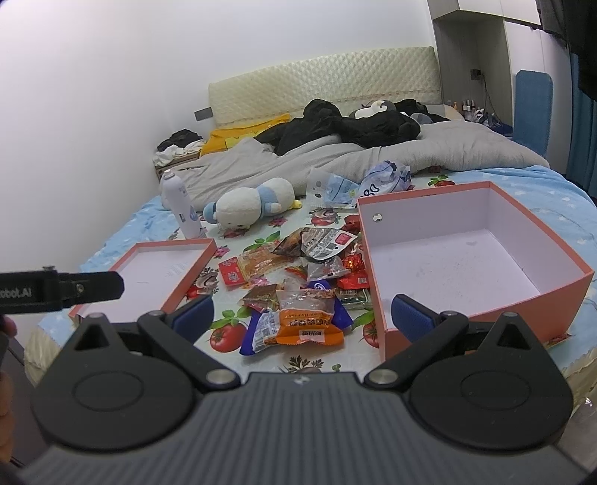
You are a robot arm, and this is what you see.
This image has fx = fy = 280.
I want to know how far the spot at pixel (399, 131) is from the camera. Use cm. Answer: about 94.6 cm
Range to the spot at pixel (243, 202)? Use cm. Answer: about 71.4 cm
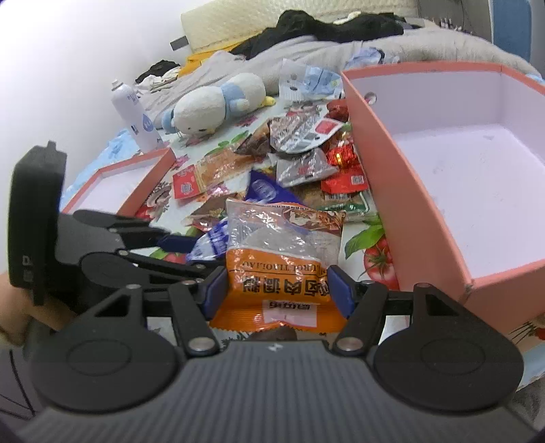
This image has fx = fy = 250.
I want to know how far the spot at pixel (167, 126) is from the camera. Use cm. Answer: about 55.2 cm
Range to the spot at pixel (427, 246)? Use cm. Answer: about 11.4 cm
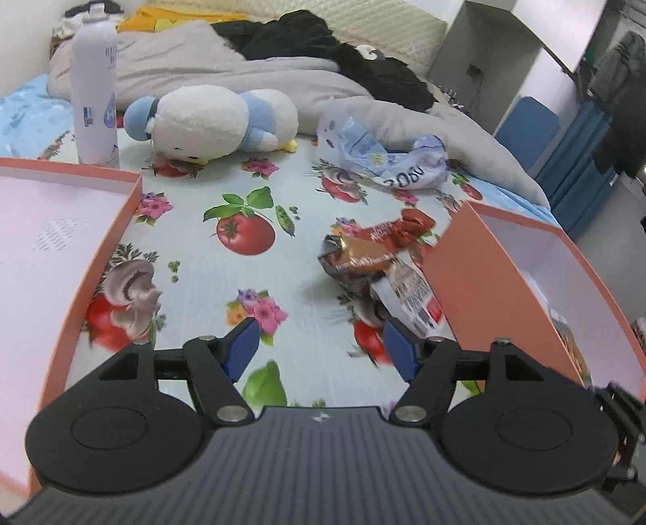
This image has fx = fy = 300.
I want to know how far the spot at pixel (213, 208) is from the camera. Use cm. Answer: about 34.5 cm
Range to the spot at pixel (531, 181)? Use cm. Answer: about 81.2 cm
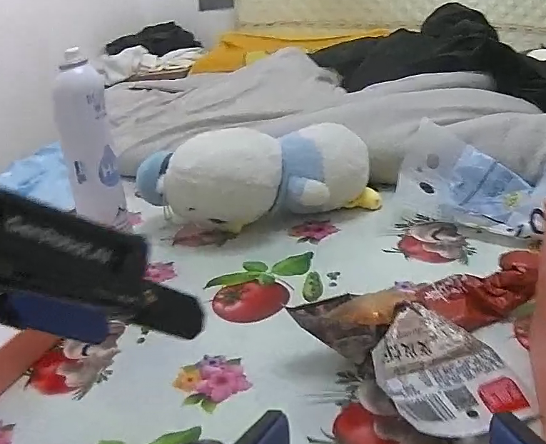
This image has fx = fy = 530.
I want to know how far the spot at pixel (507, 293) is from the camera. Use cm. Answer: about 38.8 cm
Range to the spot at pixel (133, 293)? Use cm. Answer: about 17.2 cm
